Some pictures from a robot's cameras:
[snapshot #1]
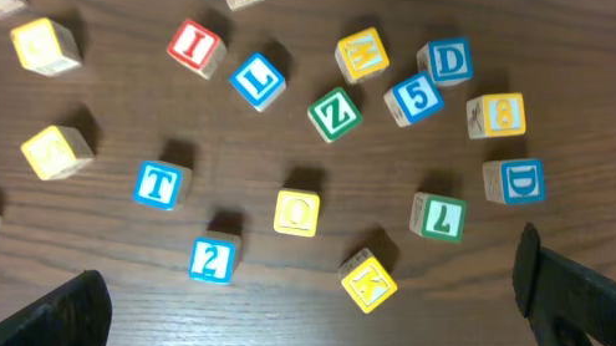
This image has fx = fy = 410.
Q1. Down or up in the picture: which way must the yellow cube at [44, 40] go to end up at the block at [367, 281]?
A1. down

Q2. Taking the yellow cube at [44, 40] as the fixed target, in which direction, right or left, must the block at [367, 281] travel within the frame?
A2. left

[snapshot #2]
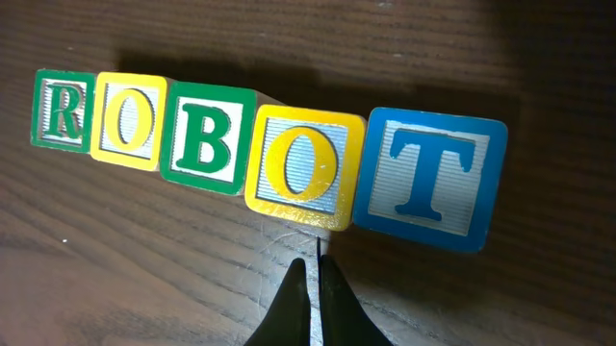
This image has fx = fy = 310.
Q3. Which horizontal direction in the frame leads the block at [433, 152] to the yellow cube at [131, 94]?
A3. left

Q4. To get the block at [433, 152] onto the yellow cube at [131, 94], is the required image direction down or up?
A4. up

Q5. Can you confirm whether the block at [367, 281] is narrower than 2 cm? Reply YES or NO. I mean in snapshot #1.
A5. NO

